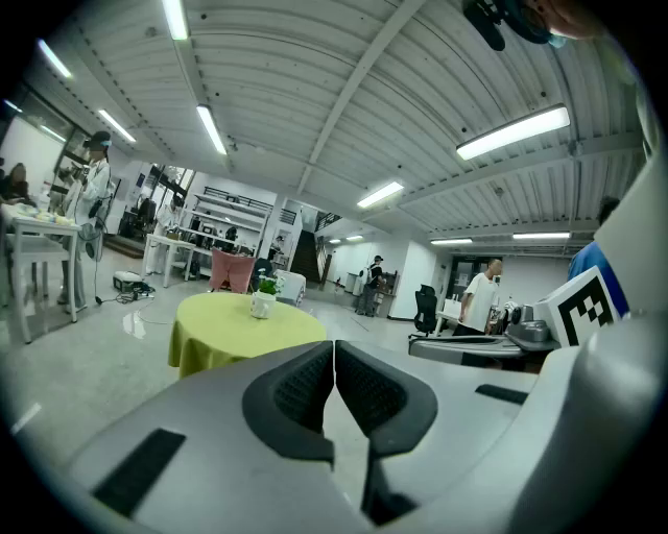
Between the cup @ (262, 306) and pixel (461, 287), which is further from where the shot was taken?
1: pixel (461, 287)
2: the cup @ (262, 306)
1
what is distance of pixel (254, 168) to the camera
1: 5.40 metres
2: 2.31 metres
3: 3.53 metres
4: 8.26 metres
3
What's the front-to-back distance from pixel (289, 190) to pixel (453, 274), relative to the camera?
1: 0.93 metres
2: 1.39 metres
1
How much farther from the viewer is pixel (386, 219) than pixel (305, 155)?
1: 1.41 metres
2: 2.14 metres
2
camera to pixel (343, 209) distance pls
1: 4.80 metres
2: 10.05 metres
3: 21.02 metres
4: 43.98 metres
1
